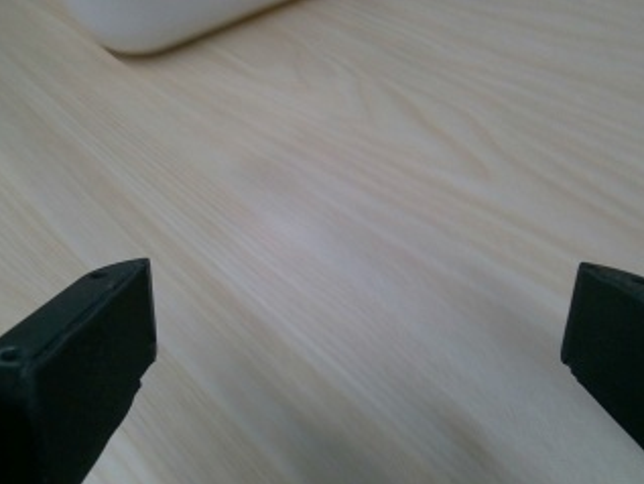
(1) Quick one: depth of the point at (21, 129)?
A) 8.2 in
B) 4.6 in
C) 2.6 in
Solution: A
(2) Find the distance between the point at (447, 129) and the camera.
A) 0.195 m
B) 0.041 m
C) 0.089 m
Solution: A
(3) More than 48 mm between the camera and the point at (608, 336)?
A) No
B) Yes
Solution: B
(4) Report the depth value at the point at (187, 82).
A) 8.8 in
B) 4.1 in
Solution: A
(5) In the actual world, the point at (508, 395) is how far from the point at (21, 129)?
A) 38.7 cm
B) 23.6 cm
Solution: B
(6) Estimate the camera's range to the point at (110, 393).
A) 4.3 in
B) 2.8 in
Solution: B
